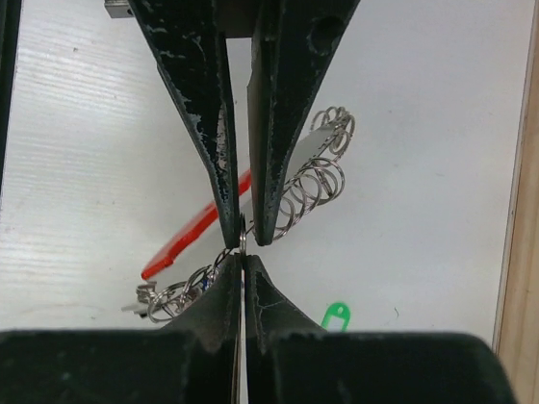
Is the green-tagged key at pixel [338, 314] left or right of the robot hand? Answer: Should be right.
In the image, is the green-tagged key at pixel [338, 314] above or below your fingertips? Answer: The green-tagged key at pixel [338, 314] appears below the fingertips in the image.
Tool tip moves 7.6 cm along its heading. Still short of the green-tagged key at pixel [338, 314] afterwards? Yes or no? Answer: No
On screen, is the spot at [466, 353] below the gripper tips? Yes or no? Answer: Yes.
